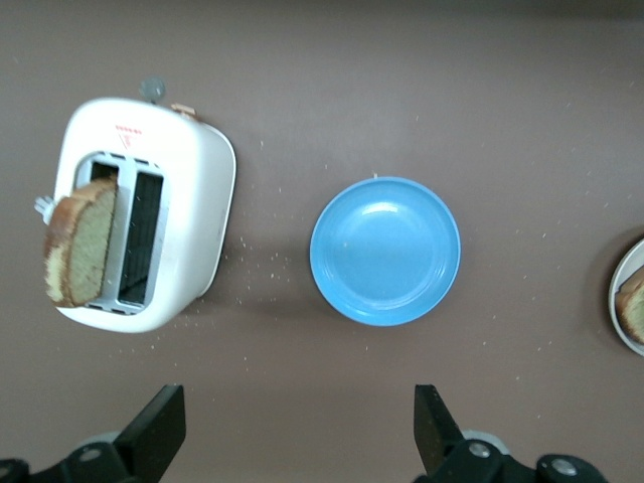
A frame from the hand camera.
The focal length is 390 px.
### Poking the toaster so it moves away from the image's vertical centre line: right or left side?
Right.

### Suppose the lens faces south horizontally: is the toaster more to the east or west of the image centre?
East.

